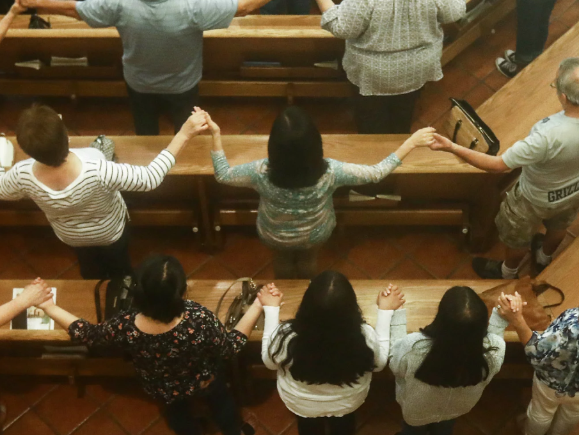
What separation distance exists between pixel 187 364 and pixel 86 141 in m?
1.72

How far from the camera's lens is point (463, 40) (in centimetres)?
515

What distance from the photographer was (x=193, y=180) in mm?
3951

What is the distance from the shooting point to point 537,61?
440 cm

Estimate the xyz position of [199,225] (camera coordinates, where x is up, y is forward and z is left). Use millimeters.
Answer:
(-48, 4285, 507)

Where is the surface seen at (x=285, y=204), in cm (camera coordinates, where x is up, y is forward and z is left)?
(6, 330, 2)

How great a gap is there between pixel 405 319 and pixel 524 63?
2.66m

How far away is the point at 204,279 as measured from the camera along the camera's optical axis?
12.8 ft

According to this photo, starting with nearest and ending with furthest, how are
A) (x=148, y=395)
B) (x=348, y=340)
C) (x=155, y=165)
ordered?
(x=348, y=340)
(x=155, y=165)
(x=148, y=395)

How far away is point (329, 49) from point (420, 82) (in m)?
0.70

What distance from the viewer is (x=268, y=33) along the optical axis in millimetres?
4266

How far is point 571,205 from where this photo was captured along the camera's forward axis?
3.72 meters

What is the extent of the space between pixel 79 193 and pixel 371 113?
73.1 inches

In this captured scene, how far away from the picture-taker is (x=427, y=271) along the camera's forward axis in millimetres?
4357

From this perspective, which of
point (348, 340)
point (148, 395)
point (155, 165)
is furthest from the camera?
point (148, 395)

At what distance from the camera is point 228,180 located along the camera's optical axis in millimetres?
3321

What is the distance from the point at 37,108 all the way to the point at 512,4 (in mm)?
3658

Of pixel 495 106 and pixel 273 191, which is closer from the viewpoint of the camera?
pixel 273 191

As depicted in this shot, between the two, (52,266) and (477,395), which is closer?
(477,395)

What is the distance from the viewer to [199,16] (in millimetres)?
3666

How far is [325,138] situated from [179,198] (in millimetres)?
873

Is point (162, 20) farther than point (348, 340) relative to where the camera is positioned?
Yes

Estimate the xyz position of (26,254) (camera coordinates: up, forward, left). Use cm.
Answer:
(-21, 440, 155)
